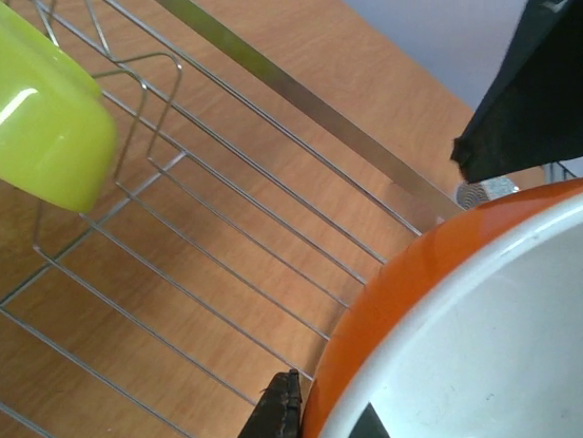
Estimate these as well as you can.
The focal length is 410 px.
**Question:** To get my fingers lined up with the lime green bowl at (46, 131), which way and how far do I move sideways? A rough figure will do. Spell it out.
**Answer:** left: one hundred four millimetres

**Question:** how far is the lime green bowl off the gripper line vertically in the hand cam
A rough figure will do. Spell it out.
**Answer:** up: forty-five millimetres

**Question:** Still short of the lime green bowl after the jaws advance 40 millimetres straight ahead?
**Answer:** yep

